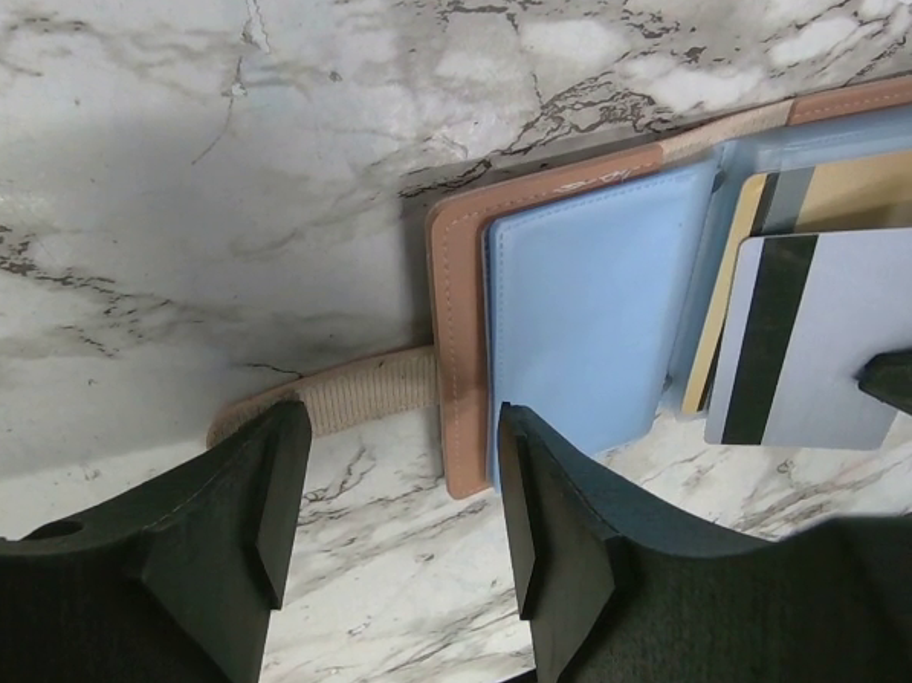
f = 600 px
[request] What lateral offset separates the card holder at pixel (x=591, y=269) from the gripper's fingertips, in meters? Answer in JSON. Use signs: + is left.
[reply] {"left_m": -0.046}
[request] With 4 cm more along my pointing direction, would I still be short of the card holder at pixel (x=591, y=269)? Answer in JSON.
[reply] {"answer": false}
